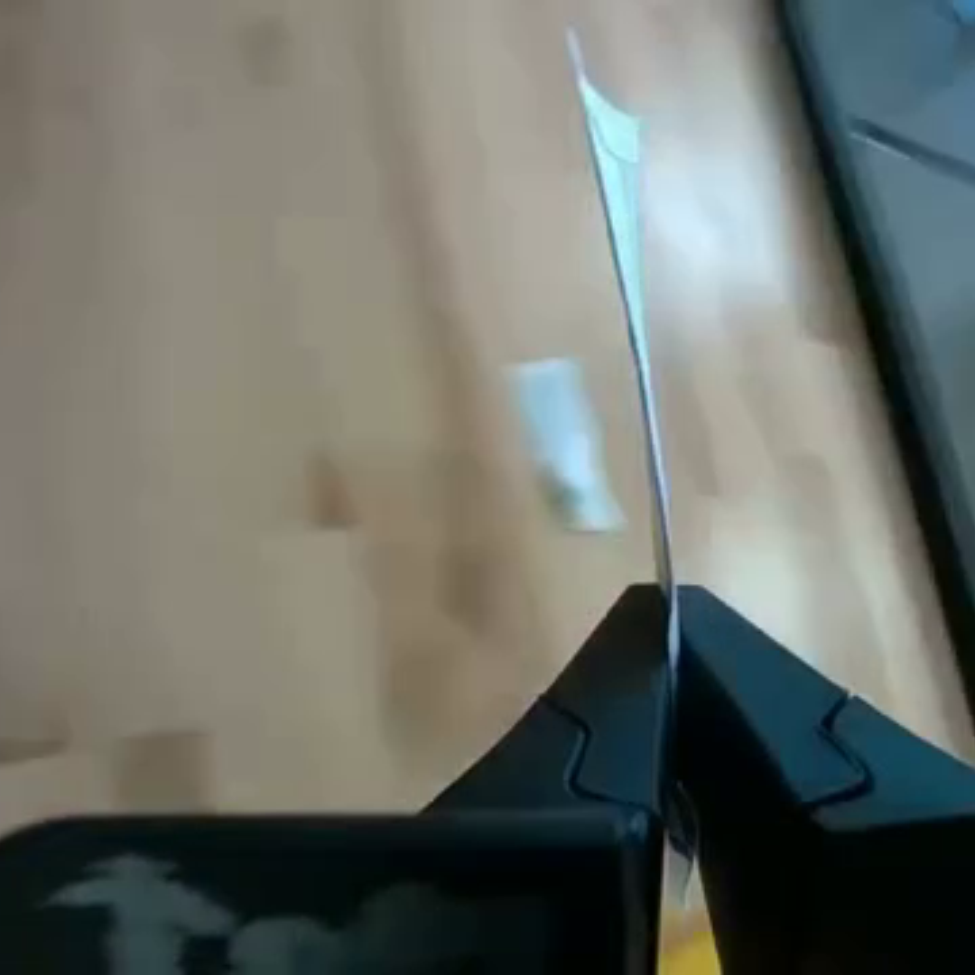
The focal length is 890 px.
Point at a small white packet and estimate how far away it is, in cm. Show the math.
Position in the image: (561, 429)
Endpoints: (541, 361), (592, 532)
Size in pixels = √((592 - 541)² + (532 - 361)²) = 178 px
True size ≈ 6.0 cm
Depth = focal length · true size / size in pixels = 890 · 6.0 / 178 = 30.0 cm
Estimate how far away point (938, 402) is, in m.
0.42
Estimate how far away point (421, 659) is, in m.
0.24
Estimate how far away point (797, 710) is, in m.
0.07
